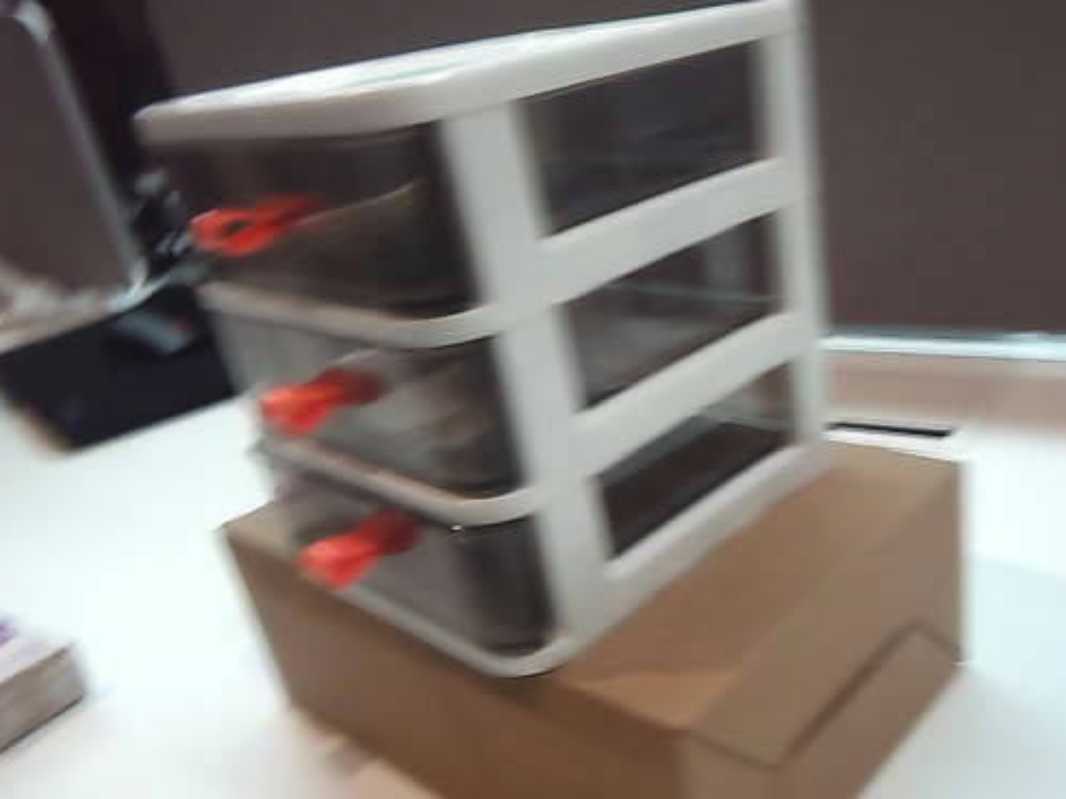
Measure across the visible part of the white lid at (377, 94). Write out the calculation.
True size ≈ 19.5 cm
Endpoints: (143, 138), (799, 17)
Apparent size = √((799 − 143)² + (138 − 17)²) = 667 px
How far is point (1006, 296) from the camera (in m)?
0.647
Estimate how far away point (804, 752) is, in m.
0.306
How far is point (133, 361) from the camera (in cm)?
90.5
